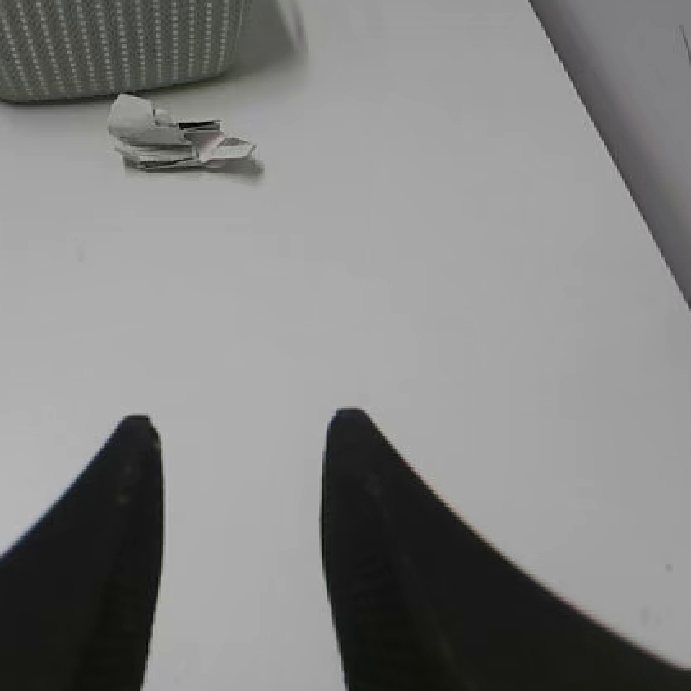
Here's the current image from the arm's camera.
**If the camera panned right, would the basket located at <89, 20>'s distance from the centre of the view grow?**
Yes.

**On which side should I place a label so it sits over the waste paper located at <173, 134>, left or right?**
Left.

